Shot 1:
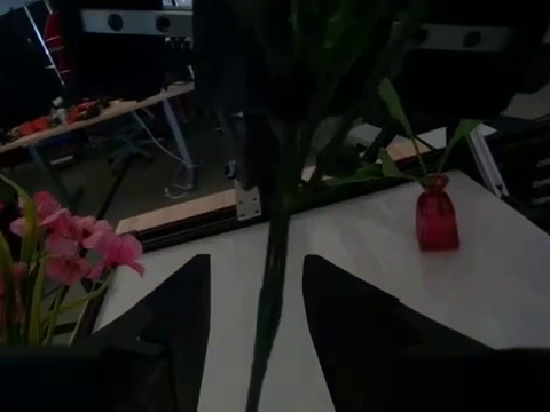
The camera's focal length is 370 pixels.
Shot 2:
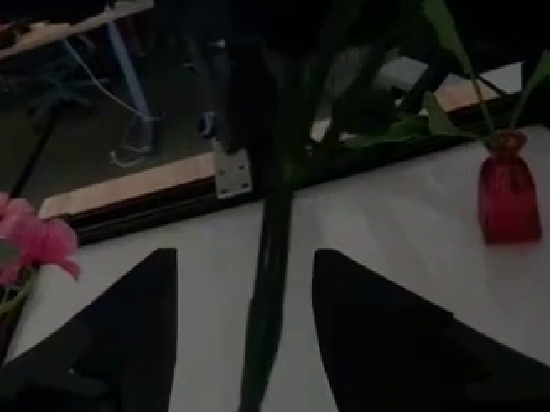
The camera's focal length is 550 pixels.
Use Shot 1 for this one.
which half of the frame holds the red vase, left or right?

right

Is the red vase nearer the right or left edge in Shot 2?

right

